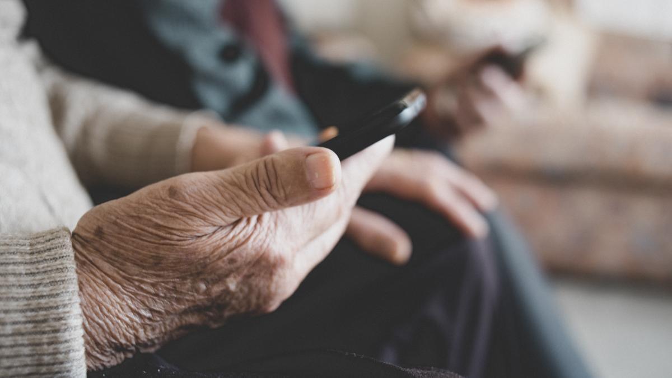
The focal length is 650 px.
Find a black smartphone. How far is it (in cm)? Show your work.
Location: (377, 125)
Opposite edges: (332, 150), (425, 97)
Span in the image = √((425 - 332)² + (150 - 97)²) = 107 px
Physical span ≈ 5.5 cm
Depth = focal length · physical span / span in the image = 650 · 5.5 / 107 = 33.4 cm
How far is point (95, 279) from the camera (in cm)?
32.6
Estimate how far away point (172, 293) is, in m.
0.340
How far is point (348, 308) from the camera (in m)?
0.455
